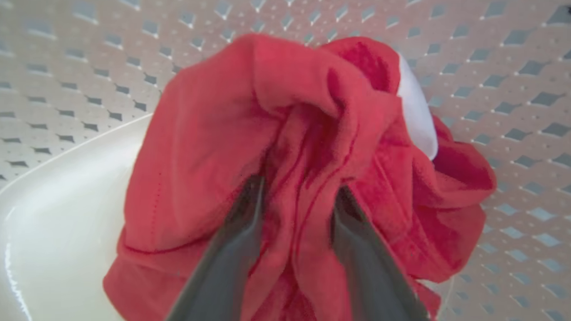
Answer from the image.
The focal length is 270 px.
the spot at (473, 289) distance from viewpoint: 145 millimeters
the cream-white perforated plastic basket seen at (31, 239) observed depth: 156 millimeters
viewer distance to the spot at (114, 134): 143 millimeters
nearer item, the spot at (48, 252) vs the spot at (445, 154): the spot at (445, 154)
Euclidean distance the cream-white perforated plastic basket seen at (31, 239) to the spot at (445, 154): 230 millimeters
